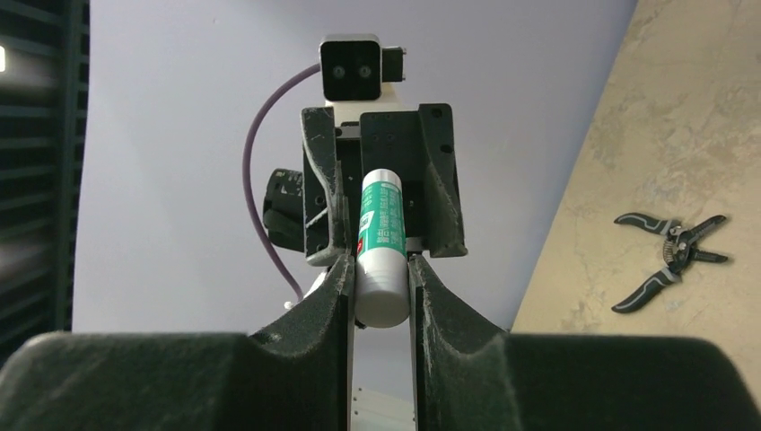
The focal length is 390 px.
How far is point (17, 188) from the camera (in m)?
2.28
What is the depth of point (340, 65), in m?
0.27
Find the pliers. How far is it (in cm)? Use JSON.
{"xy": [683, 253], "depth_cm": 41.4}
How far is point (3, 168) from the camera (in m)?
2.19
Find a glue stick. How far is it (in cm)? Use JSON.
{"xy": [381, 305], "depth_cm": 12.8}
